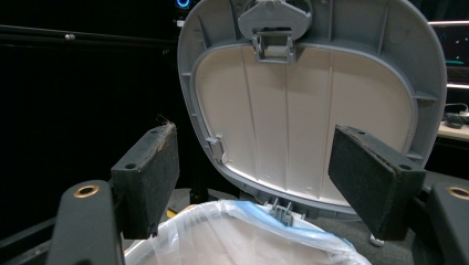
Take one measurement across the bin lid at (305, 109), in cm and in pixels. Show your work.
Actual size ≈ 19.5 cm
Opposite edges: (188, 109), (443, 109)
Size in pixels = 443 − 188 = 255 px
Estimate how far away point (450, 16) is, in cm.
143.4
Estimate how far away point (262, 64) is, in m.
0.18
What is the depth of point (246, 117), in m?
0.22
